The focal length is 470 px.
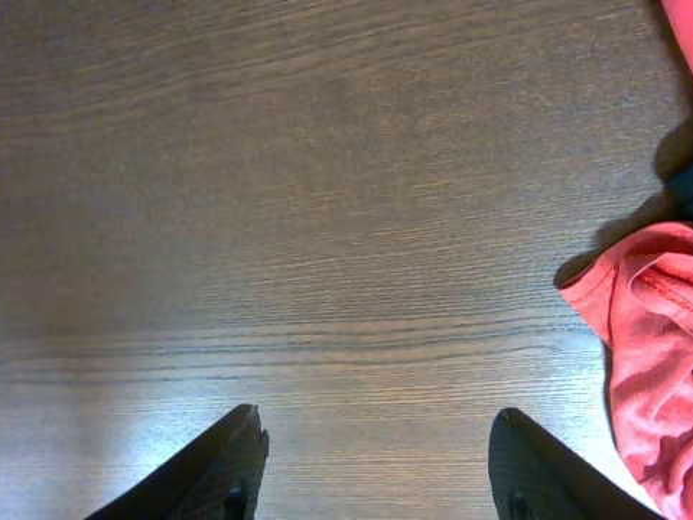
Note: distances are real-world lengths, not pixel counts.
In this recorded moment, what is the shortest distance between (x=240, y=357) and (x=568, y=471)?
0.875ft

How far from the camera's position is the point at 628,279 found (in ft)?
0.736

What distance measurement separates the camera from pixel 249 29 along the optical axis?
0.833ft

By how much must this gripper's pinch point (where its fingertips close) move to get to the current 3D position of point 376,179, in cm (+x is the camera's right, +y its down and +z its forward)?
(1.1, -7.9, 16.4)

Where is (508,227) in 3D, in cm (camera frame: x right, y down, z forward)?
(8.8, -1.8, 24.8)

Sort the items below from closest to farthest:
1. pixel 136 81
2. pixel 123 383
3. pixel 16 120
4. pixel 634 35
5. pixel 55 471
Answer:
pixel 634 35
pixel 136 81
pixel 16 120
pixel 123 383
pixel 55 471

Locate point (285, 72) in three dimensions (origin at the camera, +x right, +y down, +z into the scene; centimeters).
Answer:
(-3.3, -10.1, 25.5)

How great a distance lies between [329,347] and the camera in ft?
0.958

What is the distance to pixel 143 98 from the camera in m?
0.278

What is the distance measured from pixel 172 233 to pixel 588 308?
24.7 cm

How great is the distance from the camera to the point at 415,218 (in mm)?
259

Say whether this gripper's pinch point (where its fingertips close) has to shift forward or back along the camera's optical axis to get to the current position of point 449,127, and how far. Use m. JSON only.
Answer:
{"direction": "forward", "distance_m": 0.148}

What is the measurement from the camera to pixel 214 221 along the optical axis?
288 millimetres

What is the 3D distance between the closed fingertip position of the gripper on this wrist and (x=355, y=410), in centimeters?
21.4

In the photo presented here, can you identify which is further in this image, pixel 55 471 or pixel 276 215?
pixel 55 471

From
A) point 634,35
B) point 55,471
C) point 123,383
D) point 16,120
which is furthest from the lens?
point 55,471

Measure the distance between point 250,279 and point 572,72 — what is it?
21.1cm

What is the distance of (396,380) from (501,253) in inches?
3.98

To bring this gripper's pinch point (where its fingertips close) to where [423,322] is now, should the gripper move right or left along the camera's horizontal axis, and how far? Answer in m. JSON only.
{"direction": "right", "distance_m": 0.040}

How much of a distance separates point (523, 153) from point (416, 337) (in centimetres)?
11.9

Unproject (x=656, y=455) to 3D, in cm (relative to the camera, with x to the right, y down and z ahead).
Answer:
(17.6, 11.2, 25.4)

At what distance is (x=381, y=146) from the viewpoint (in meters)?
0.253

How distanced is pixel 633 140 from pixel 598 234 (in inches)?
1.95

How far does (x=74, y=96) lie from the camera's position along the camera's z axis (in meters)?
0.288

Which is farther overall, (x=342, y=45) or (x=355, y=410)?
(x=355, y=410)

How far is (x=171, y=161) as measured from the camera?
0.933ft

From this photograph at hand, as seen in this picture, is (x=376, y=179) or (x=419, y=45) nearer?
(x=419, y=45)
